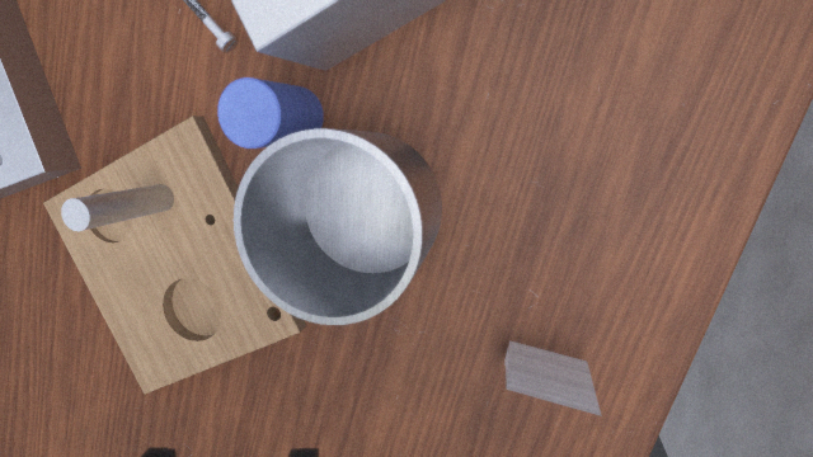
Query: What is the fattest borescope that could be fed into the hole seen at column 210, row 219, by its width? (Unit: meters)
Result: approx. 0.007 m
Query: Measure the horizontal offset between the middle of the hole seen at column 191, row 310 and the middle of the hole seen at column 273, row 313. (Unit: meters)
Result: approx. 0.056 m
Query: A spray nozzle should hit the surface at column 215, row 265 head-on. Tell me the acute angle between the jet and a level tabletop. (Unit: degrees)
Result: approx. 90°
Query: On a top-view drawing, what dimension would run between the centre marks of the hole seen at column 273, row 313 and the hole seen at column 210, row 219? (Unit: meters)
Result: approx. 0.068 m
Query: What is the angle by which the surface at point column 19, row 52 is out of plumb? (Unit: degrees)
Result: approx. 0°
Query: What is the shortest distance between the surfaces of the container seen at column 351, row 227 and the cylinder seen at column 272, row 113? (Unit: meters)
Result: approx. 0.006 m
